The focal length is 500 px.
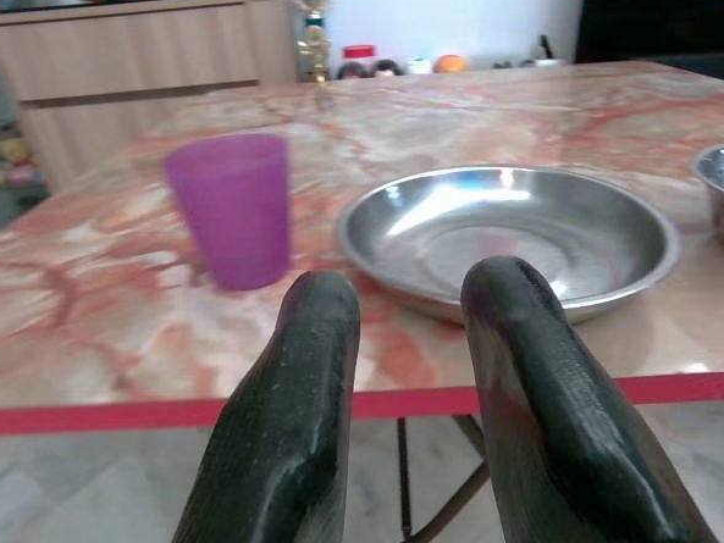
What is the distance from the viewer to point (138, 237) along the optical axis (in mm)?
401

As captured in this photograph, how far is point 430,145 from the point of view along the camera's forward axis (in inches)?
21.56

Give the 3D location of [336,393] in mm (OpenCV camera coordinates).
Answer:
(-3, 16, 65)

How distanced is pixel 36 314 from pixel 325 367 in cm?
31.4

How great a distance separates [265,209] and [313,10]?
1.444 metres

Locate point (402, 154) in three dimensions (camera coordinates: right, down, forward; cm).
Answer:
(4.3, -12.6, 52.9)

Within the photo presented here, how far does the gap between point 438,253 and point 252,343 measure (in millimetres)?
134

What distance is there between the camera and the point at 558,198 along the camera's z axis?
1.137 ft

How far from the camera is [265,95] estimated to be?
0.877 meters

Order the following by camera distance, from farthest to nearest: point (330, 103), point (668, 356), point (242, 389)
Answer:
point (330, 103)
point (668, 356)
point (242, 389)

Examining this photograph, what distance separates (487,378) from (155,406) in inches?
7.72

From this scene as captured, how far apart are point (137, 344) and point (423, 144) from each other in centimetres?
38.5

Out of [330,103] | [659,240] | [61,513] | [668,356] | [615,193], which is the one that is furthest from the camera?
[61,513]

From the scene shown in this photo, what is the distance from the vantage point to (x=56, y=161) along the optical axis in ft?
3.964

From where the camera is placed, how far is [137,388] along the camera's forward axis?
244 mm

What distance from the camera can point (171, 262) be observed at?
1.167 ft

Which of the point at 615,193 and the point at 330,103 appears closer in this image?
the point at 615,193

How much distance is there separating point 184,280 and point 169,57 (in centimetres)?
92.3

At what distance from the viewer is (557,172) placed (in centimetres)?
35.1

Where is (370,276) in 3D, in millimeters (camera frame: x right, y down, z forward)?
(5, 3, 263)

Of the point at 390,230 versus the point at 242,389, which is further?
the point at 390,230

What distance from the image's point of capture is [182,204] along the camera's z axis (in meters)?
0.281

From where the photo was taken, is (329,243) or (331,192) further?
(331,192)
